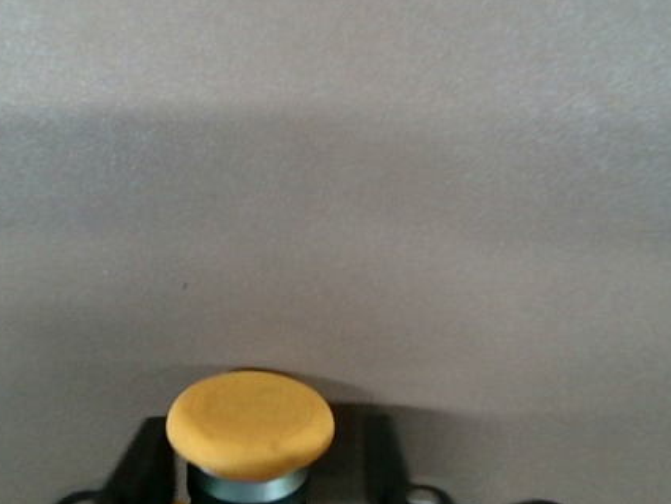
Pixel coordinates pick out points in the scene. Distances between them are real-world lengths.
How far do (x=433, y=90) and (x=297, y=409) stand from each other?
0.082 meters

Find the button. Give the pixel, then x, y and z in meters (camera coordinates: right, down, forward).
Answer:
[251, 447], at (-0.018, 0.042, 0.133)

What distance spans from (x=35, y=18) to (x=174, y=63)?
0.118ft

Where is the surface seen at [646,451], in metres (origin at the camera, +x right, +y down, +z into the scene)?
(0.079, 0.051, 0.161)

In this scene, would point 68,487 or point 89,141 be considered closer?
point 89,141

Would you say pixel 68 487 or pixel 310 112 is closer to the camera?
pixel 310 112

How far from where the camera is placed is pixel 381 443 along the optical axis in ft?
0.470

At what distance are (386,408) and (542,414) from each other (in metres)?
0.040

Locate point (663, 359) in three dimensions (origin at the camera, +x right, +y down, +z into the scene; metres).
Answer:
(0.081, 0.026, 0.156)

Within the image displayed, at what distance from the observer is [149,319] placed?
161 millimetres

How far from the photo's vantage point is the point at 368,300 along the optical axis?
156mm

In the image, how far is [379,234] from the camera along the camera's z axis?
0.152 m

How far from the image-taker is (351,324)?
0.517ft

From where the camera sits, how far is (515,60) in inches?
5.56

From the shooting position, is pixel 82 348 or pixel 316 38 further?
pixel 82 348

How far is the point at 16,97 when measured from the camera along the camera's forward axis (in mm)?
148

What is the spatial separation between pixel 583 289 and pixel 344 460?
76 mm

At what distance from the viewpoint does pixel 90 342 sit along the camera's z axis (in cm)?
16.4
